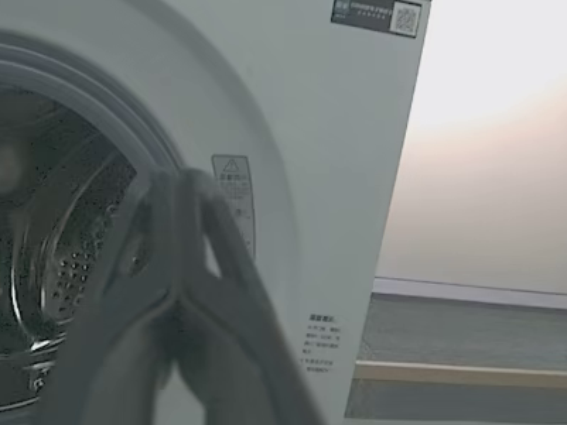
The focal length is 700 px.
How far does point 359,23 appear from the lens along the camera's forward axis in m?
0.472

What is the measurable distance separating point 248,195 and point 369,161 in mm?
90

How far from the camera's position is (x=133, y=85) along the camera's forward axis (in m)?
0.449

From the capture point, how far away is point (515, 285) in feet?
5.750

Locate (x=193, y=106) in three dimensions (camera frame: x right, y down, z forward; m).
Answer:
(-0.062, -0.071, 0.469)

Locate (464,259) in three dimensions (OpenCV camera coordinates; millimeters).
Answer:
(403, 102, 1677)

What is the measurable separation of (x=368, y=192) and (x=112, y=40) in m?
0.211

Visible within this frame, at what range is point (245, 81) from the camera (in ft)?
1.515

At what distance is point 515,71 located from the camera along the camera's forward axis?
4.984 feet

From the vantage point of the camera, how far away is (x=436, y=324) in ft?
4.852

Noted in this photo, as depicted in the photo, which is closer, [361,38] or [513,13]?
[361,38]

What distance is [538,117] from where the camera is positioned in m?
1.556

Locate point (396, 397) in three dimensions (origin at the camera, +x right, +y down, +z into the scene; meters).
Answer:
(0.194, 0.327, 1.333)

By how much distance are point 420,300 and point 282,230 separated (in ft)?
3.713

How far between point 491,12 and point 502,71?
128 millimetres

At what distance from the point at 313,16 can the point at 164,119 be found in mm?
122

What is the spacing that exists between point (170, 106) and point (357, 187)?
14.6 centimetres

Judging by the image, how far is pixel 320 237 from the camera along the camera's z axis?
514 mm

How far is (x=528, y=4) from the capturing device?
4.873 feet
